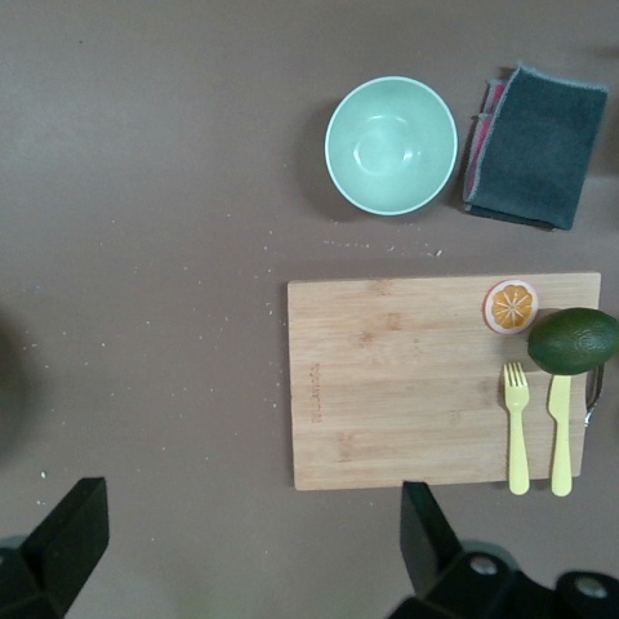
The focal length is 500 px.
- If I'm looking through this camera, how far away is the cutting board located at (396, 360) (millimetres)? Just the number.
= 530
- How should I move, left or right, to get my gripper in line with the cutting board located at (396, 360)?
= right
